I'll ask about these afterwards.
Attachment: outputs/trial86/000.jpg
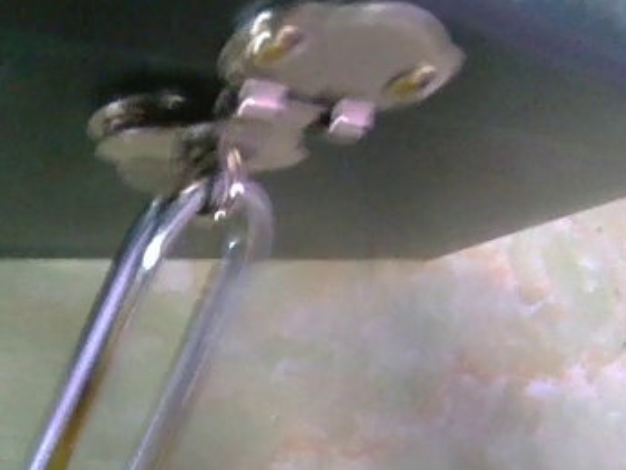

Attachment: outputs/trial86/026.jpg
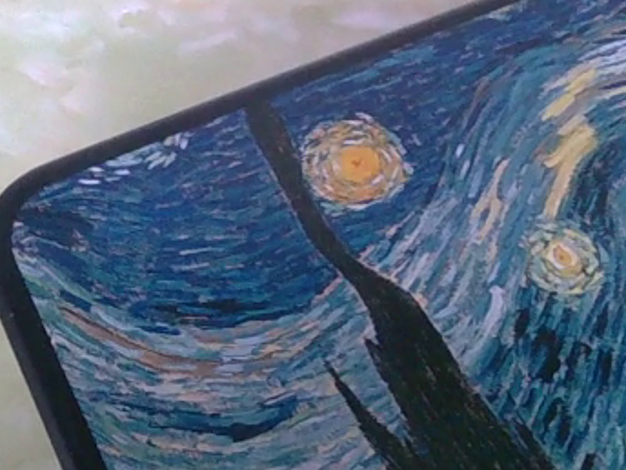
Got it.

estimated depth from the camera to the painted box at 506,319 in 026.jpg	4.4 in.
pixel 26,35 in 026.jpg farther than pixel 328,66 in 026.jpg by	3.7 in.
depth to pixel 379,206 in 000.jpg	4.7 in.
